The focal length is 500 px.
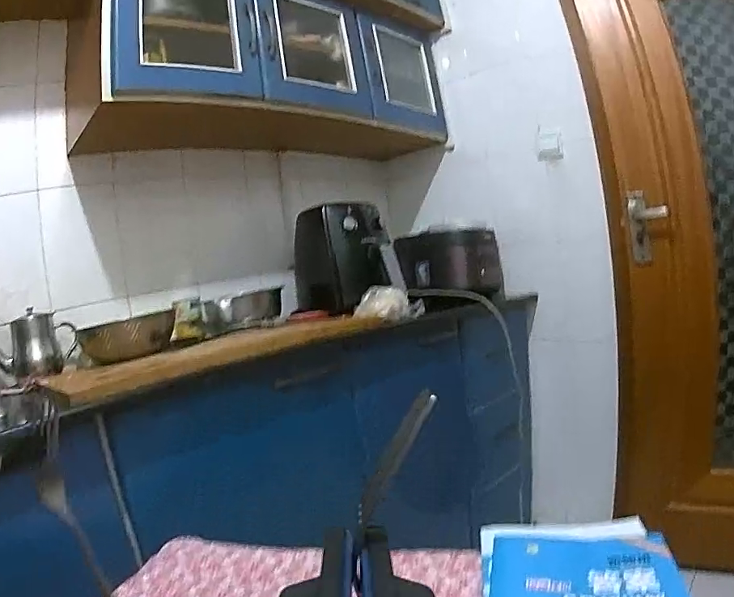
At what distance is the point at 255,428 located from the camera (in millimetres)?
767

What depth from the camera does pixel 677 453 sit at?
109.8cm

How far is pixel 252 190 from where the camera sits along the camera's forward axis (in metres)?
1.402

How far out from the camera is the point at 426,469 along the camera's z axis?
1084 mm

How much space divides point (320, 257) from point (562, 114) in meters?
0.839

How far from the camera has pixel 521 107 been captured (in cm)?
143.2

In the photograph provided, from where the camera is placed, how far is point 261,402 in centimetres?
78.0

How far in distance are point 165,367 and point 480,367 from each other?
0.840 meters

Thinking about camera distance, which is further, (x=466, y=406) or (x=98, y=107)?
(x=466, y=406)

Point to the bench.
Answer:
[219,582]

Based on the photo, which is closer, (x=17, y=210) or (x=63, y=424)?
(x=63, y=424)

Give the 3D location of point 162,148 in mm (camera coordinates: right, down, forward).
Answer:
(-522, -418, 1196)

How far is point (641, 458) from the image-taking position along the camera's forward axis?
45.55 inches

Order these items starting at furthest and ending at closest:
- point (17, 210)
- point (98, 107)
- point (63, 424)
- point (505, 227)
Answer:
point (505, 227) > point (17, 210) > point (98, 107) > point (63, 424)

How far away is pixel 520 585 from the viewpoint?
381mm

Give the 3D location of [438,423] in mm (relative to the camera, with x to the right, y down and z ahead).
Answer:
(167, 285, 1119)

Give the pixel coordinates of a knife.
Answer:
[396,452]

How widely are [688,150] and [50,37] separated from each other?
1612 millimetres

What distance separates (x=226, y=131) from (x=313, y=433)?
2.617 ft
